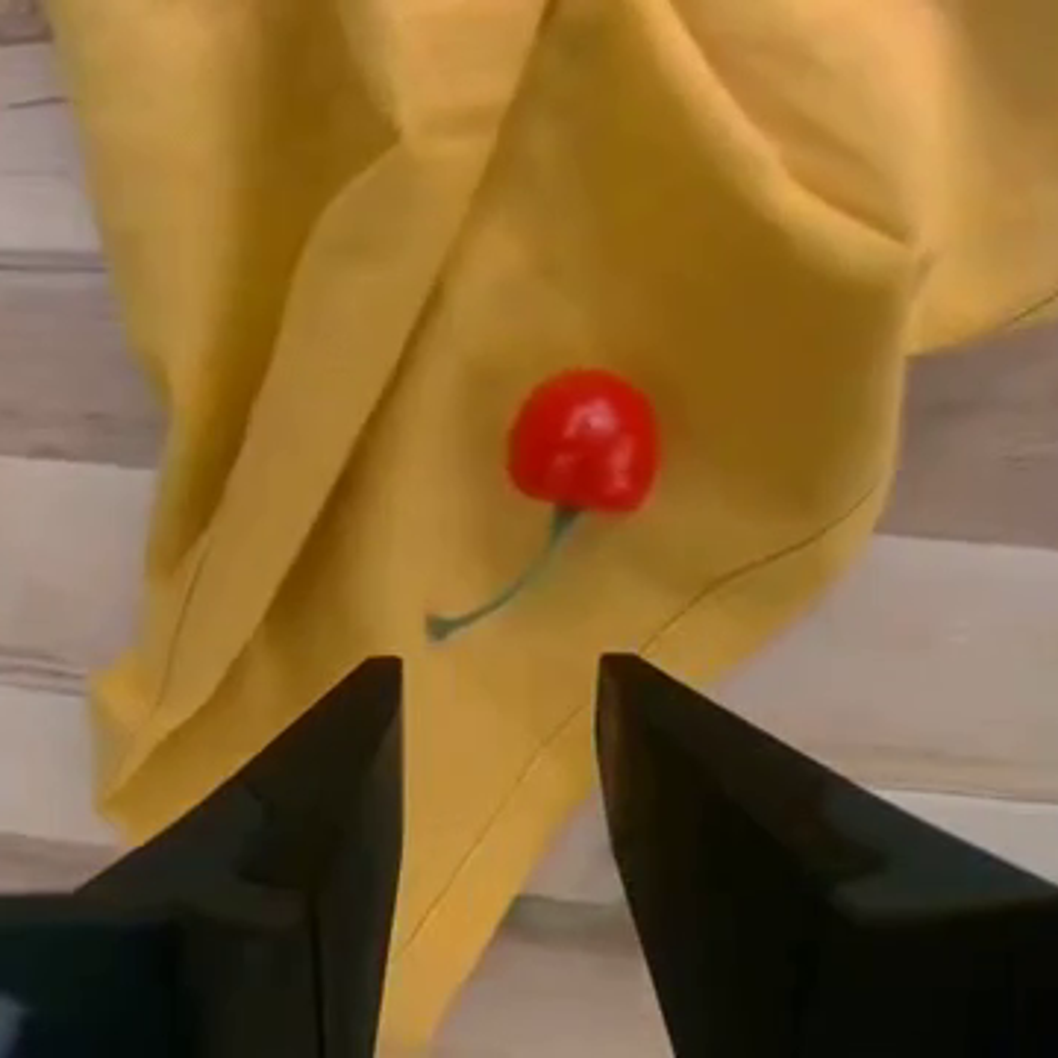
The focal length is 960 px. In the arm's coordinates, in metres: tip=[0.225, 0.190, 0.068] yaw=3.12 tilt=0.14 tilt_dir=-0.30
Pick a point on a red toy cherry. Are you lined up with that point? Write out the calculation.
Red toy cherry: pixel (583, 442)
Where the gripper would land: (530, 521)
Error right in the picture ~ 0.008 m
Error up in the picture ~ 0.016 m
Picture right, in the arm's axes = (cos(yaw), sin(yaw)) = (cos(3.12), sin(3.12)) = (-1.000, 0.022)
Picture up, in the arm's axes = (-sin(yaw), cos(yaw)) = (-0.022, -1.000)
Move = error right * picture right + error up * picture up = 0.008 * (-1.000, 0.022) + 0.016 * (-0.022, -1.000) = (-0.008, -0.016) m
New position = tip + move = (0.225, 0.190) + (-0.008, -0.016) = (0.217, 0.174) m
Distance to move = sqrt((-0.008)**2 + (-0.016)**2) = 0.018 m
Lined up (within 0.02 m)? 0.018 < 0.02, so yes
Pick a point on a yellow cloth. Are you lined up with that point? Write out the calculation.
Yellow cloth: pixel (451, 195)
Where the gripper would land: (530, 521)
Error right in the picture ~ -0.014 m
Error up in the picture ~ 0.055 m
Picture right, in the arm's axes = (cos(yaw), sin(yaw)) = (cos(3.12), sin(3.12)) = (-1.000, 0.022)
Picture up, in the arm's axes = (-sin(yaw), cos(yaw)) = (-0.022, -1.000)
Move = error right * picture right + error up * picture up = -0.014 * (-1.000, 0.022) + 0.055 * (-0.022, -1.000) = (0.013, -0.055) m
New position = tip + move = (0.225, 0.190) + (0.013, -0.055) = (0.238, 0.135) m
Distance to move = sqrt(0.013**2 + (-0.055)**2) = 0.057 m
Lined up (within 0.02 m)? 0.057 >= 0.02, so no
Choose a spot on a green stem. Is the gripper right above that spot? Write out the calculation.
Green stem: pixel (445, 627)
Where the gripper would land: (530, 521)
Error right in the picture ~ -0.015 m
Error up in the picture ~ -0.018 m
Picture right, in the arm's axes = (cos(yaw), sin(yaw)) = (cos(3.12), sin(3.12)) = (-1.000, 0.022)
Picture up, in the arm's axes = (-sin(yaw), cos(yaw)) = (-0.022, -1.000)
Move = error right * picture right + error up * picture up = -0.015 * (-1.000, 0.022) + (-0.018) * (-0.022, -1.000) = (0.015, 0.018) m
New position = tip + move = (0.225, 0.190) + (0.015, 0.018) = (0.240, 0.208) m
Distance to move = sqrt(0.015**2 + 0.018**2) = 0.023 m
Lined up (within 0.02 m)? 0.023 >= 0.02, so no
